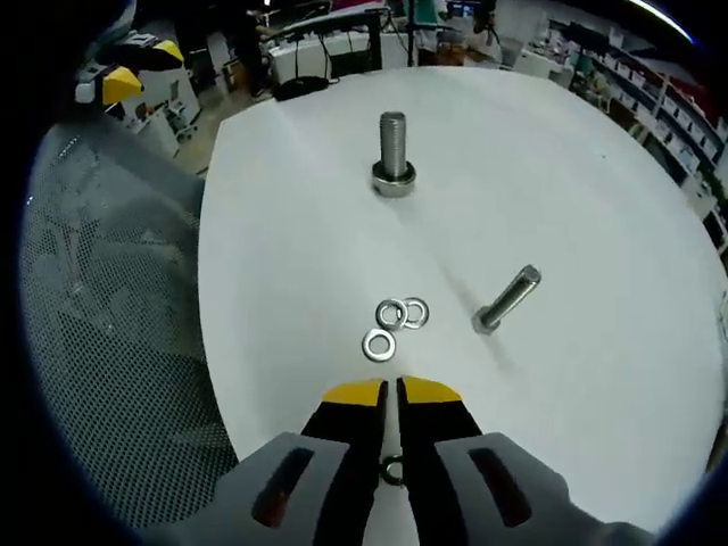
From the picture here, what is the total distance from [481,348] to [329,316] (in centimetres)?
9.4

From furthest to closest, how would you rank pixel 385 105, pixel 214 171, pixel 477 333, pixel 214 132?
pixel 214 132
pixel 385 105
pixel 214 171
pixel 477 333

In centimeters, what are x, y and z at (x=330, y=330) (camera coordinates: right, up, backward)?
(-3.1, -3.5, -14.0)

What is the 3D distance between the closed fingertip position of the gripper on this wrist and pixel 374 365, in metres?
0.01

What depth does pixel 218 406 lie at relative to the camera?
113 millimetres

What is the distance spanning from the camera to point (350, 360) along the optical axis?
13.1cm

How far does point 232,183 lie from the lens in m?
0.23

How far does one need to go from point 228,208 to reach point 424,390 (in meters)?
0.24

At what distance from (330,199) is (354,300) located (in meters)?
0.10

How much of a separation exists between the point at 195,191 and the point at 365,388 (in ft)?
1.00

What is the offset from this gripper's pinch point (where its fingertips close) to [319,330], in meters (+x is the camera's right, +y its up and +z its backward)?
(-0.049, 0.020, -0.012)

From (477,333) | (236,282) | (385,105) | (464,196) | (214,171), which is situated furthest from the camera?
(385,105)

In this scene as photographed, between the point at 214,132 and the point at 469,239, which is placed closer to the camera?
the point at 469,239

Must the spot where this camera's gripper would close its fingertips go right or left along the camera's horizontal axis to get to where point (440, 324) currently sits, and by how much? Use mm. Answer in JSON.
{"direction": "right", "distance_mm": 24}

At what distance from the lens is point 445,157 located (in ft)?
0.72

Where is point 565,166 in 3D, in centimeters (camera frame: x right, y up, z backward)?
(24.1, 13.9, -22.2)

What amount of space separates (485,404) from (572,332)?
8.4cm

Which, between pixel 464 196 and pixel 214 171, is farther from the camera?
pixel 214 171

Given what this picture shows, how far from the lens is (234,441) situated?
102 millimetres

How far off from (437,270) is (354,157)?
149 millimetres

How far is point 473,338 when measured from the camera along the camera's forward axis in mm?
133

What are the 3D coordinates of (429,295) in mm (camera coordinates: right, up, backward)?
(30, -14, -148)

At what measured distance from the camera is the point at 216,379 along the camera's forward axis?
0.12 meters

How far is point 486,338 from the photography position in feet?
0.43

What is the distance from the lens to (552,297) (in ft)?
0.46

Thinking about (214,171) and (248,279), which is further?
(214,171)

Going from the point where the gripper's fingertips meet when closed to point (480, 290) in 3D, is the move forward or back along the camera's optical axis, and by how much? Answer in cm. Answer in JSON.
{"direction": "forward", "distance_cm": 2.0}
